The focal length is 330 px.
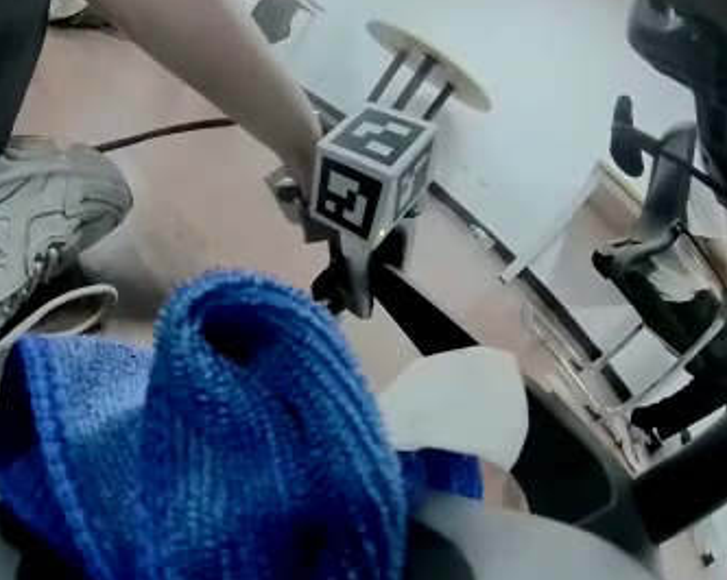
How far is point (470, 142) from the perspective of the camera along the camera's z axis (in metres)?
2.496

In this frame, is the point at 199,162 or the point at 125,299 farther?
the point at 199,162

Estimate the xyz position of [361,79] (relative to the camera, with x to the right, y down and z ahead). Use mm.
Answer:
(71, -1757, 2560)

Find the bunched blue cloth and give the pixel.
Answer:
(215, 487)

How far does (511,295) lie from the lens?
1632 mm

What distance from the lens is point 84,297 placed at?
0.633 ft

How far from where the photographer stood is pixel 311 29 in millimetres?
2536

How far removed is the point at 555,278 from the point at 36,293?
2815mm

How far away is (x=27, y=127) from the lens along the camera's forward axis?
271mm

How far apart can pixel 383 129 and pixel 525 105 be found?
107.51 inches

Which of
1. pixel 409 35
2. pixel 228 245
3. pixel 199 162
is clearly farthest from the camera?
pixel 409 35

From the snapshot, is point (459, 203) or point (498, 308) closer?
point (498, 308)

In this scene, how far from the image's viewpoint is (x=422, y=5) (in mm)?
2314

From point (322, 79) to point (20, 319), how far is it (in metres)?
3.124

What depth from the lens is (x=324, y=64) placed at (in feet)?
8.505

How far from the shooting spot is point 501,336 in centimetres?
97.7

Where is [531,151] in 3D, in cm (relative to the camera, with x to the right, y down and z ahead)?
(128.9, -99.9, 238.8)

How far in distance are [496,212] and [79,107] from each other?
2.654 m
